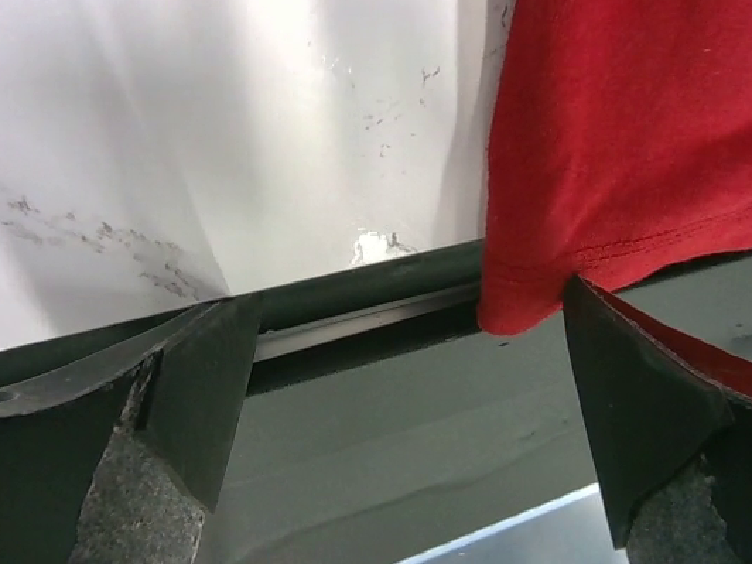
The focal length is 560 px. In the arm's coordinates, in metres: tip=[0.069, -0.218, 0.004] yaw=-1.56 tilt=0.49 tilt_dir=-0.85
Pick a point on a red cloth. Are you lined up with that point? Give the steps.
Red cloth: at (677, 112)
Spot straight below the gripper: (407, 295)
Error right in the image ~ 0.066 m
Error up in the image ~ 0.047 m
Image right, in the arm's axes = (cos(yaw), sin(yaw)) = (cos(-1.56), sin(-1.56)) = (0.011, -1.000)
Image up, in the arm's axes = (-sin(yaw), cos(yaw)) = (1.000, 0.011)
Move = error right * image right + error up * image up = 0.066 * (0.011, -1.000) + 0.047 * (1.000, 0.011) = (0.048, -0.065) m
Target = tip + move = (0.069, -0.218) + (0.048, -0.065) = (0.117, -0.283) m
Distance to move = sqrt(0.048**2 + (-0.065)**2) = 0.081 m
Lined up (within 0.02 m)? 0.081 >= 0.02, so no
